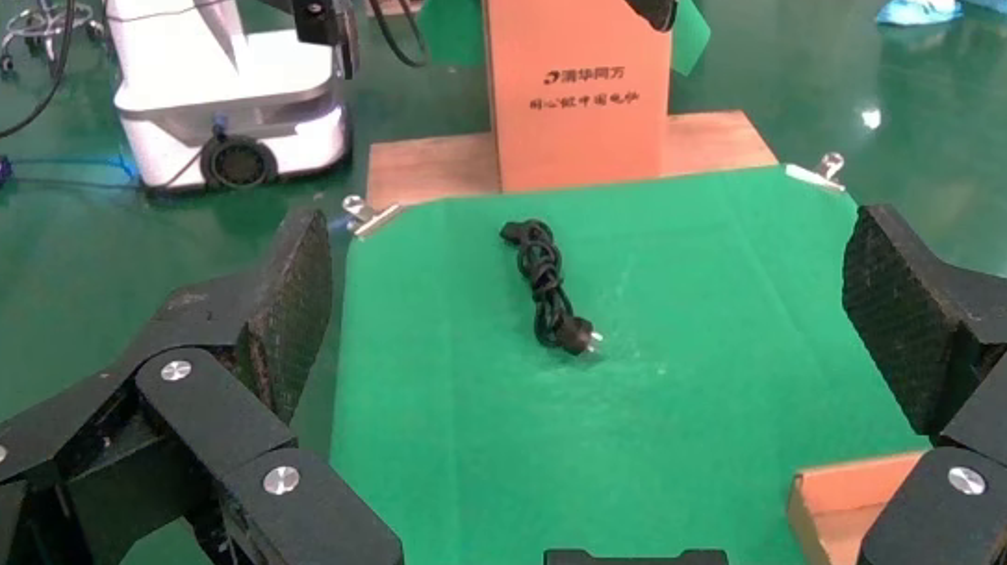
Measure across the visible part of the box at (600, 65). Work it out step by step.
True size ≈ 40.1 cm
Edge pixels: (490, 75), (670, 59)
Size in pixels = √((670 - 490)² + (75 - 59)²) = 181 px
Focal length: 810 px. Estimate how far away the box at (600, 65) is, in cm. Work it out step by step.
Distance = focal length · true size / size in pixels = 810 · 40.1 / 181 = 179.5 cm
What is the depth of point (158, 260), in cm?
209.8
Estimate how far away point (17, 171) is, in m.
2.482
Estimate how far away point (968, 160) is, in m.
2.298
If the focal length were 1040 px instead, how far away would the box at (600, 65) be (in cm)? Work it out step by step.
Distance = focal length · true size / size in pixels = 1040 · 40.1 / 181 = 230.4 cm
